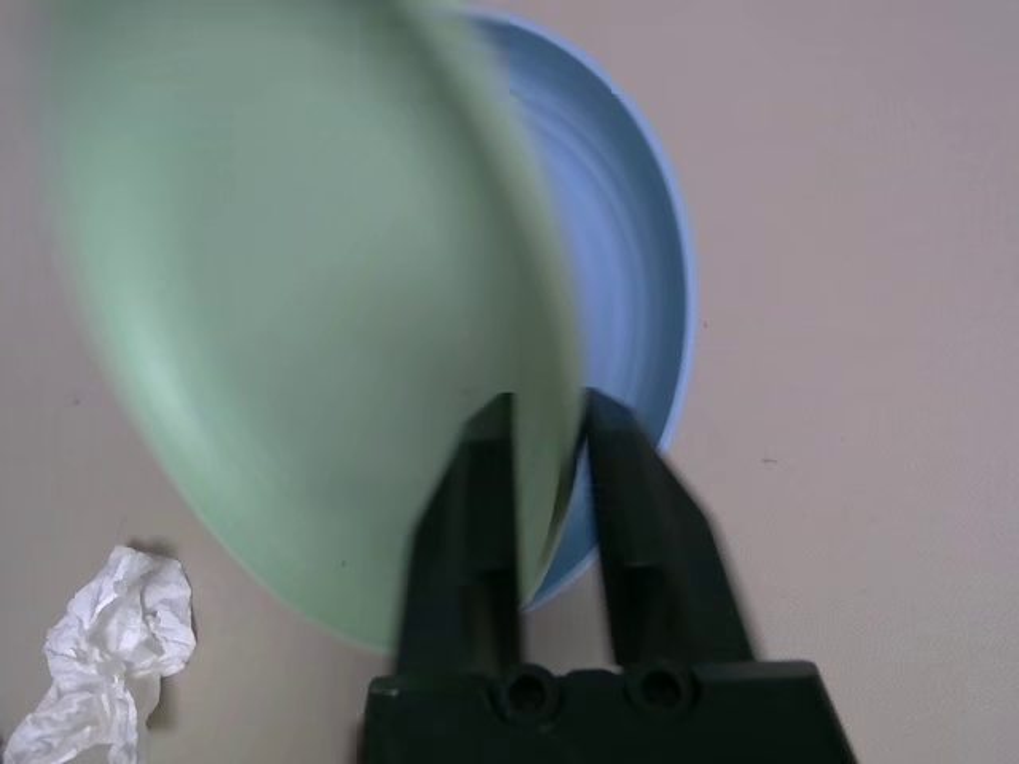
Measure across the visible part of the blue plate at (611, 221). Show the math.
Real size ≈ 12.6 cm
Opposite edges: (555, 39), (675, 425)
Apparent size = √((675 - 555)² + (425 - 39)²) = 404 px
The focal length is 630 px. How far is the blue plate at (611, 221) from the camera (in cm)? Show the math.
Distance from the camera = focal length × real size / apparent size = 630 × 12.6 / 404 = 19.6 cm
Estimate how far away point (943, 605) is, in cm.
15.4
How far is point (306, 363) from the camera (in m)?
0.168
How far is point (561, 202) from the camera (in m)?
0.206
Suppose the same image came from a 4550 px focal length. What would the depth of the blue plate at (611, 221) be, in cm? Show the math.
Distance from the camera = focal length × real size / apparent size = 4550 × 12.6 / 404 = 141.9 cm
